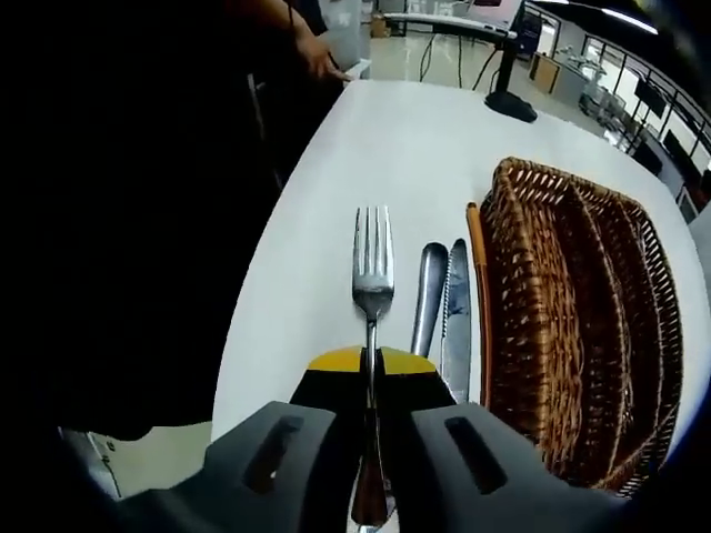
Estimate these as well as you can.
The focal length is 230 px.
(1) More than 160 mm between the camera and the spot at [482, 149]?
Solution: Yes
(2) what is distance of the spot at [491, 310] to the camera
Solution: Approximately 13.8 cm.
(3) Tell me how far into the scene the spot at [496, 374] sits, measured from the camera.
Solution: About 11.4 cm from the camera.
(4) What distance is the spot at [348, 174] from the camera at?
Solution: I'd estimate 22.0 cm.
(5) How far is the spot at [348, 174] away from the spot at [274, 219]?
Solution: Close to 8.2 cm.
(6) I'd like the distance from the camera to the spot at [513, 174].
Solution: I'd say 15.7 cm.
